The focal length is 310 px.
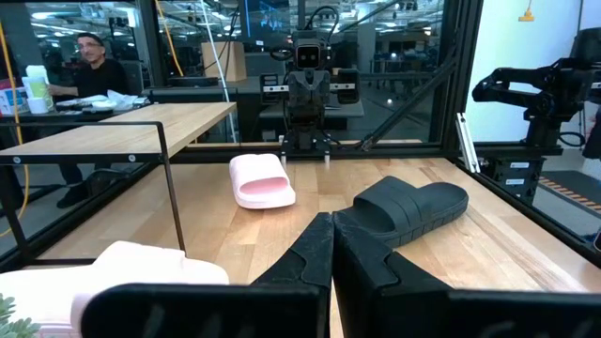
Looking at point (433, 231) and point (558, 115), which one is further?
point (558, 115)

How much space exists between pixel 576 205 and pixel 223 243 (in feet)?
9.65

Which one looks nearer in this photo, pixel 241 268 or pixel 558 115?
pixel 241 268

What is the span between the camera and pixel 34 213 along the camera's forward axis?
2.44 metres

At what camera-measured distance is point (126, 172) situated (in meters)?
0.65

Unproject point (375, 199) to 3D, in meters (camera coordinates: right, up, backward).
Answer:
(0.101, -0.038, -0.427)

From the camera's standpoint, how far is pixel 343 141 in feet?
2.94

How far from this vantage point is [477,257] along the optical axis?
0.38 m

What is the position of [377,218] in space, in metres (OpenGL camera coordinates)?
(0.102, -0.063, -0.416)

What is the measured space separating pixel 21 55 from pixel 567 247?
3.90 m

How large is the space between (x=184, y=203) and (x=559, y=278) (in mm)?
550

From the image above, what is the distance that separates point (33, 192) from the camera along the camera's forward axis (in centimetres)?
276.0

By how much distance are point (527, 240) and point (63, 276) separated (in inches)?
22.48

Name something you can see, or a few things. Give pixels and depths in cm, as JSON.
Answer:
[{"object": "pink slide", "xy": [262, 180], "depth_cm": 53.0}, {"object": "black slide", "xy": [408, 208], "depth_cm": 40.9}]

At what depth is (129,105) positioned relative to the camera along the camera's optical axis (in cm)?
197.4

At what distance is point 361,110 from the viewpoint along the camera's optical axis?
1044mm

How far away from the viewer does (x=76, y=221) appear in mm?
471

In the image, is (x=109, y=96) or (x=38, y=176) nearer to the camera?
(x=109, y=96)
